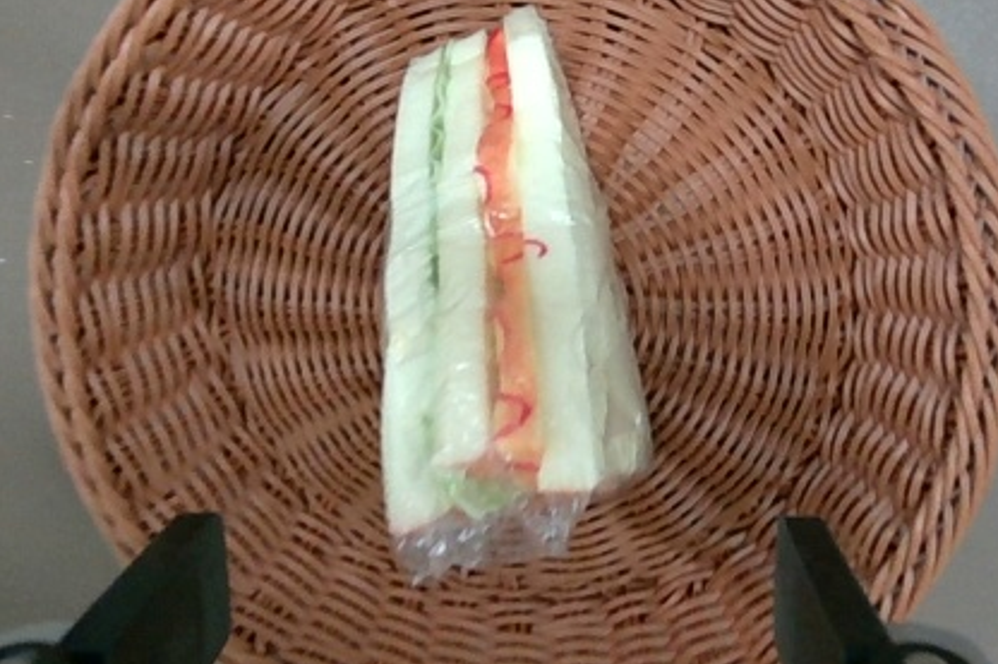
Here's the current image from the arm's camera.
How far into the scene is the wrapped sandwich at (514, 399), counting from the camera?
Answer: I'd say 209 millimetres.
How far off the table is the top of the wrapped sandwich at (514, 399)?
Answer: Its top is 130 millimetres up.
